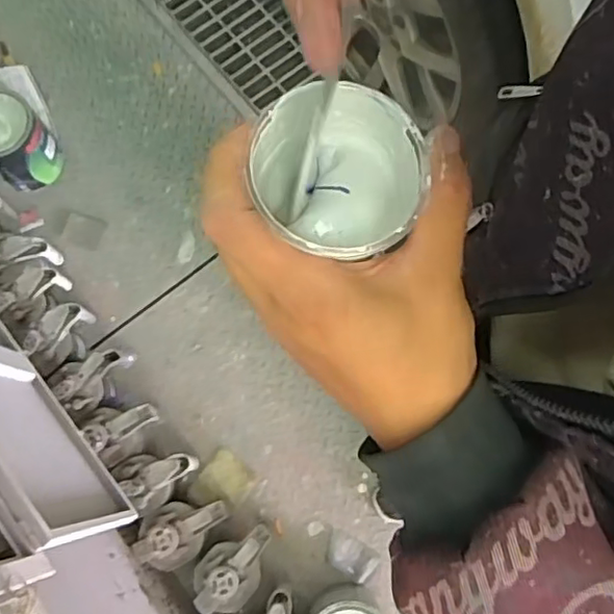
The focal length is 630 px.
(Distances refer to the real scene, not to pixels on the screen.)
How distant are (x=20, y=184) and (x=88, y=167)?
0.532 ft

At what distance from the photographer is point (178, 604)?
116.2 centimetres

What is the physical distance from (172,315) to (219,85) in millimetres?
585

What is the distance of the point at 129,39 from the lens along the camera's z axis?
1599 millimetres

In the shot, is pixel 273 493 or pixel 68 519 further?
pixel 273 493

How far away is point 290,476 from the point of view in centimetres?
134.6

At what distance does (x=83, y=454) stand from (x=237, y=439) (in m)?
0.400

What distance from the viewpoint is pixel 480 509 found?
0.244 metres

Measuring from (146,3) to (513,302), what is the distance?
159.6 centimetres

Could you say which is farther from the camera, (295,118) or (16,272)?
(16,272)

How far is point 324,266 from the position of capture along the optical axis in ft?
0.801

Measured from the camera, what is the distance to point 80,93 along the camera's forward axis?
5.119 ft

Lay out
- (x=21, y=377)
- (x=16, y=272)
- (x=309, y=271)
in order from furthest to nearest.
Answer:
(x=16, y=272) > (x=21, y=377) > (x=309, y=271)

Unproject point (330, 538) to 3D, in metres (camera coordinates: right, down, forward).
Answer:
(0.048, 0.466, 1.293)

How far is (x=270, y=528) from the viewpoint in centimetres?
128.6

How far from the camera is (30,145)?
53.79 inches

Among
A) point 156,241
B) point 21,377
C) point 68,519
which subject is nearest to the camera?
point 68,519

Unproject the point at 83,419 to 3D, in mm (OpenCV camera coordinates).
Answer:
(-425, 214, 1223)

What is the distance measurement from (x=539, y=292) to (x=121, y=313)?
3.955 feet

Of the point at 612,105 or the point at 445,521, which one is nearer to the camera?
the point at 445,521

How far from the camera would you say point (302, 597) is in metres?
1.238

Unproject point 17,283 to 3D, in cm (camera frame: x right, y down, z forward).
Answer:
(-58.3, -4.9, 128.2)

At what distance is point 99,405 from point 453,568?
1.122 m
